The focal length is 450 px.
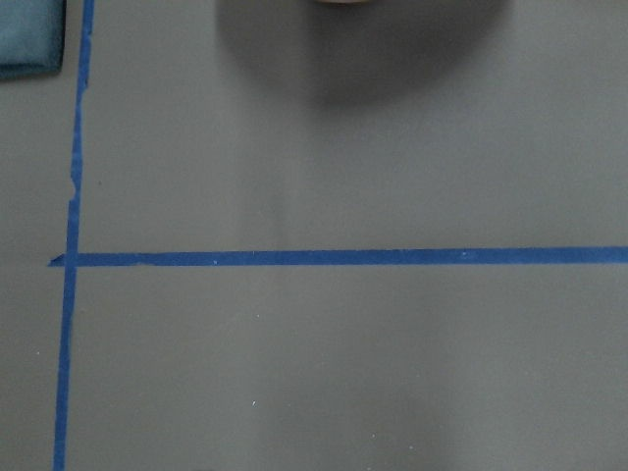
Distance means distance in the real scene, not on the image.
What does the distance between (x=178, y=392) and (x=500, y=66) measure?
0.306 meters

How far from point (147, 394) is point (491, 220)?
0.258m

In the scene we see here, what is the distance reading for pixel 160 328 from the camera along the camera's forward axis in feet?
1.042

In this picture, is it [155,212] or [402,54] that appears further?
[155,212]

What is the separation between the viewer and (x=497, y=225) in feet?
0.934

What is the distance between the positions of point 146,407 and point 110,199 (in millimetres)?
151

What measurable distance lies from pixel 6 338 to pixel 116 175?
14.8 cm

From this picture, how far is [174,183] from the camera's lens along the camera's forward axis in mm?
327

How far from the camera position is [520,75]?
29.2cm

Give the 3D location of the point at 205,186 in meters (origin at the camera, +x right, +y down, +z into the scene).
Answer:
(-0.078, -0.033, 0.322)

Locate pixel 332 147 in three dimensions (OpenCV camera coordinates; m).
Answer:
(0.012, -0.059, 0.309)

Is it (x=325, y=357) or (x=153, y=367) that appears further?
(x=153, y=367)

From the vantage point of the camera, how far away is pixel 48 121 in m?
0.351

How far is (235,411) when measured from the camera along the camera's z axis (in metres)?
0.302

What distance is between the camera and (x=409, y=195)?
296mm

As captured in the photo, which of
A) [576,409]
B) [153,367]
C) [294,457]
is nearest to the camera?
[576,409]

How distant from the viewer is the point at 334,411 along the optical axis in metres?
0.291

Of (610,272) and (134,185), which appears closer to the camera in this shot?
(610,272)

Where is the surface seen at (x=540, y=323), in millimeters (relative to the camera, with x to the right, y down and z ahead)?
(136, 54, 275)

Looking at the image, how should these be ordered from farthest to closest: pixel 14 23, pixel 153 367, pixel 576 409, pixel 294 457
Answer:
pixel 14 23 > pixel 153 367 > pixel 294 457 > pixel 576 409

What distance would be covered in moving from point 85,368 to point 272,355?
139 millimetres

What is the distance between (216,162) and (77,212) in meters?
0.114

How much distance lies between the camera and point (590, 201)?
0.908 ft
